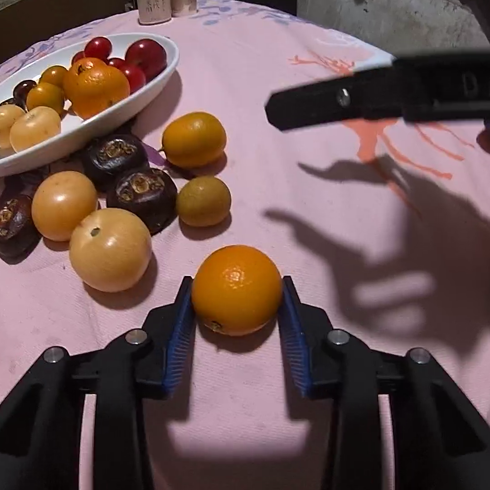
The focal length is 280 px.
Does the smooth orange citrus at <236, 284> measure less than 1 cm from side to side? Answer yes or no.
no
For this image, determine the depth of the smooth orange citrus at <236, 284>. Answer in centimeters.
10.1 cm
